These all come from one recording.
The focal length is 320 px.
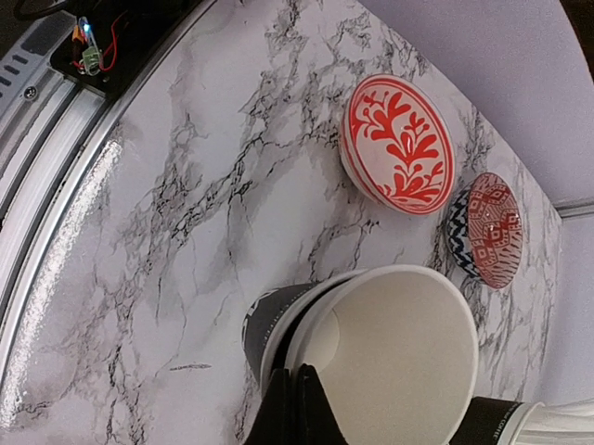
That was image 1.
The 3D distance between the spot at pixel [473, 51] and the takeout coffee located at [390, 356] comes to 416 mm.
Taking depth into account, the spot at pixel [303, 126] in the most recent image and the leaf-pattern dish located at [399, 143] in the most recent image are 92 mm apart.
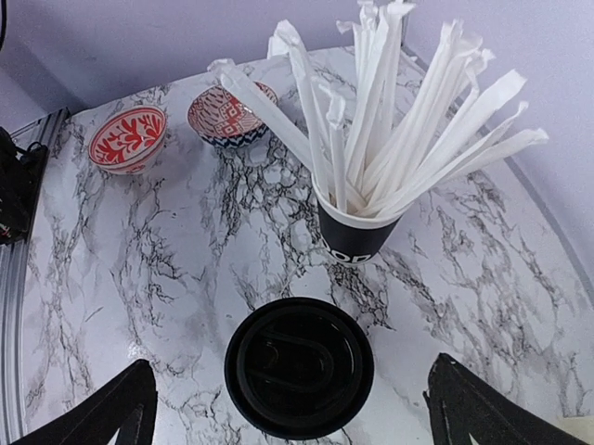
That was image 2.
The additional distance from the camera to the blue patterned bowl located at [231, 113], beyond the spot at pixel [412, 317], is 148 mm.
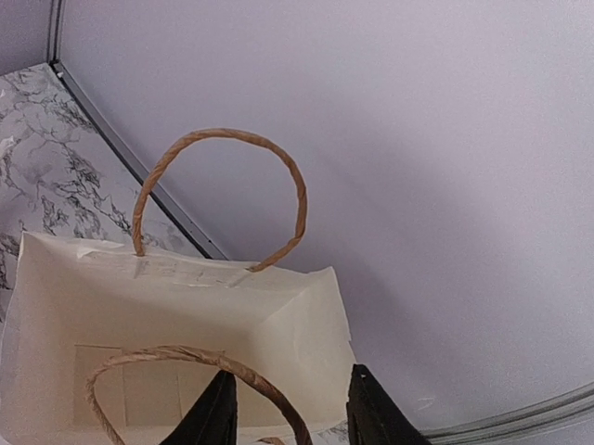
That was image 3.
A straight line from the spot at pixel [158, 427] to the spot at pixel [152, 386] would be 55 mm long.
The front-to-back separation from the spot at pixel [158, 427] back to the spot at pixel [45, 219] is 76 mm.
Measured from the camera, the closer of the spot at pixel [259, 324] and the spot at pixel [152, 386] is the spot at pixel [259, 324].
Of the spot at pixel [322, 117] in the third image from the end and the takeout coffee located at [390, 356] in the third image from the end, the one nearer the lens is the takeout coffee located at [390, 356] in the third image from the end.
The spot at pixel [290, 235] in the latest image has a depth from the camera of 432 mm.
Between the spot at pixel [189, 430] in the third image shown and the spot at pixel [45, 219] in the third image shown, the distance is 484 mm.
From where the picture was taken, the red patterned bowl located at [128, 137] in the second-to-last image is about 418 mm away.
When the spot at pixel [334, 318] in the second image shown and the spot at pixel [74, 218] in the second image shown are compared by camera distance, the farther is the spot at pixel [74, 218] in the second image shown.
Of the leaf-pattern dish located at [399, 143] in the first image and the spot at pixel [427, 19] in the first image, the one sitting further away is the spot at pixel [427, 19] in the first image.
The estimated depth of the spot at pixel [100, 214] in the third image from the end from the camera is 187 mm.
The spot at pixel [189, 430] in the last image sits 59 mm from the camera.
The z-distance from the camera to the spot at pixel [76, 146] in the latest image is 487 mm.
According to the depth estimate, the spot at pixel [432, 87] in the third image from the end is 349 mm from the camera.
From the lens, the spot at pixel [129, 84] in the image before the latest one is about 551 mm away.
